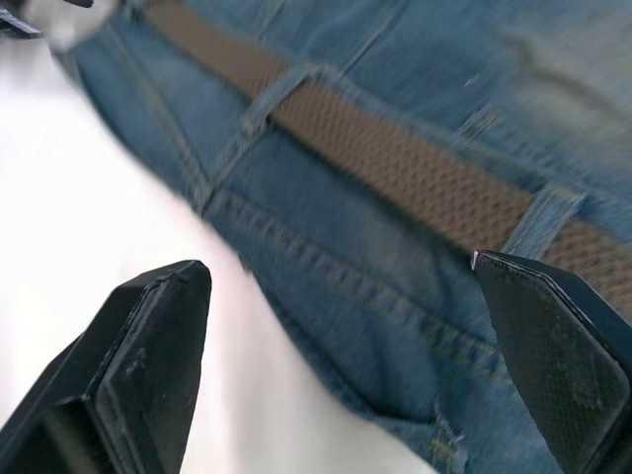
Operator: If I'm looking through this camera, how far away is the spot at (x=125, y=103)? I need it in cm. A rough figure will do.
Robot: 30
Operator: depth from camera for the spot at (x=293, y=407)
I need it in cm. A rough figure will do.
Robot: 19
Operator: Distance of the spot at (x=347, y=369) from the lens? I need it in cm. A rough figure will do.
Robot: 18
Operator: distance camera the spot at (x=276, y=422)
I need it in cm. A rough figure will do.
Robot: 19
